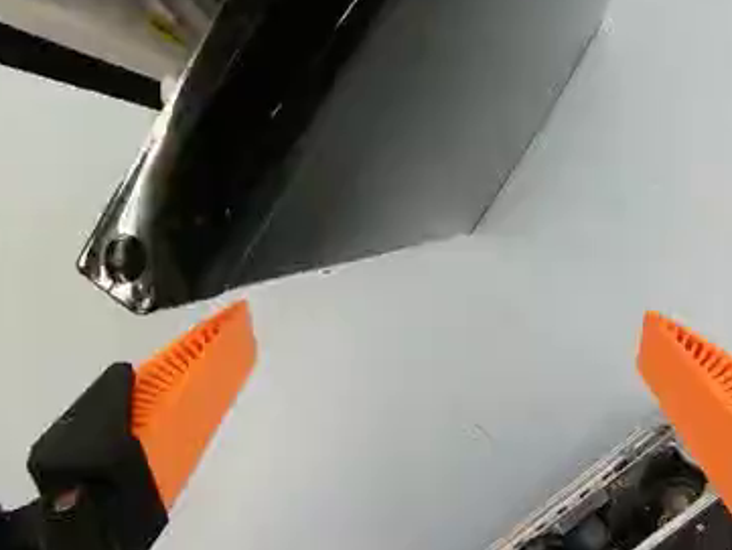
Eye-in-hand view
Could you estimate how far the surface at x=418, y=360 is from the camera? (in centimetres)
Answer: Looks like 96.1 centimetres.
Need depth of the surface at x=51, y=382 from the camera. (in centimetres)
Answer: 124.8 centimetres from the camera.
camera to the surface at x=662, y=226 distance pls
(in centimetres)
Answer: 80.3 centimetres, roughly.
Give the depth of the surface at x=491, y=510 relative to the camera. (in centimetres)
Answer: Depth: 94.2 centimetres.
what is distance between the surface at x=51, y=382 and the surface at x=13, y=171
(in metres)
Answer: About 0.489 metres, straight-line.
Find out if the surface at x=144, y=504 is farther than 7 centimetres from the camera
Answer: Yes
